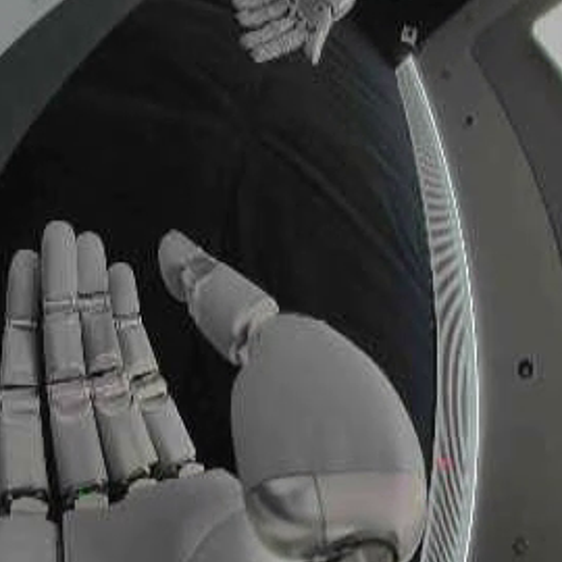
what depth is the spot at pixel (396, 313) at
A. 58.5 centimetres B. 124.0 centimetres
B
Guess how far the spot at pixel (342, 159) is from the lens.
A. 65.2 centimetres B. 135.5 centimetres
B
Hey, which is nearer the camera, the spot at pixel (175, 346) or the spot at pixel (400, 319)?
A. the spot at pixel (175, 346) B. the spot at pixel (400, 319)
A
